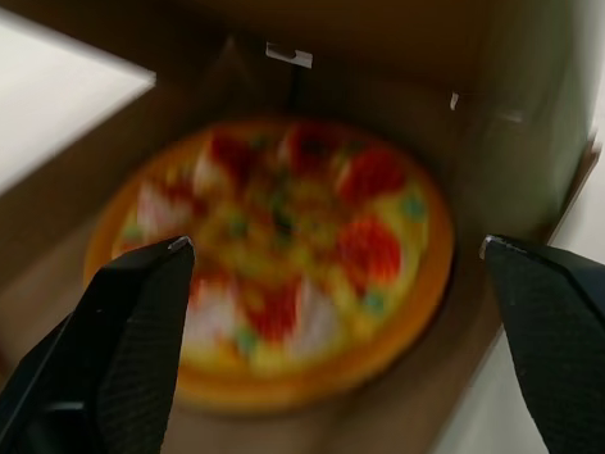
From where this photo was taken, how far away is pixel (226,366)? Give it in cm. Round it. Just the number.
18

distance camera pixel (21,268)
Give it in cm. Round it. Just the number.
25

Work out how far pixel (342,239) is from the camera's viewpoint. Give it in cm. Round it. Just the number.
22

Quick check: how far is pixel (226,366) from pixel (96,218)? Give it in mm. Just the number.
136

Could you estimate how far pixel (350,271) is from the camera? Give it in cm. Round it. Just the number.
20

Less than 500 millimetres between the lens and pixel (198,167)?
Yes.

